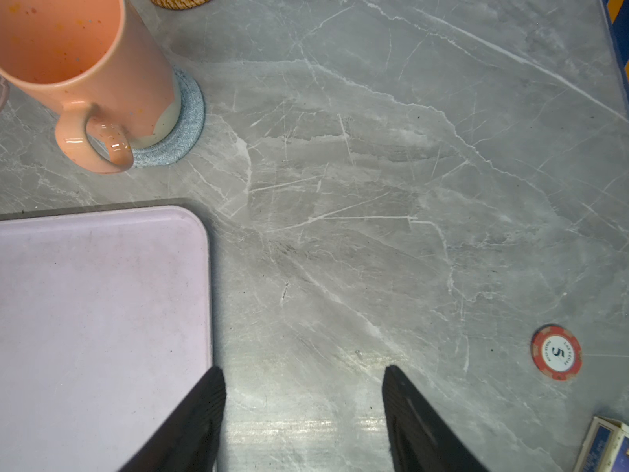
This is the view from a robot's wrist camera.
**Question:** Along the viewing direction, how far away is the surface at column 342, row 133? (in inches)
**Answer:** 10.1 in

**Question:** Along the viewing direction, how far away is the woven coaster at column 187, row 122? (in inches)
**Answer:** 9.7 in

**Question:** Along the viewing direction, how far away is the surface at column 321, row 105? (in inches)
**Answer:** 10.2 in

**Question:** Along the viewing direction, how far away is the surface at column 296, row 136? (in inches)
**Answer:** 10.0 in

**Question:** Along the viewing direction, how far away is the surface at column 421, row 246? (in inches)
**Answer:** 9.6 in

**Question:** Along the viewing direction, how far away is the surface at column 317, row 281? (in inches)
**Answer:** 9.3 in

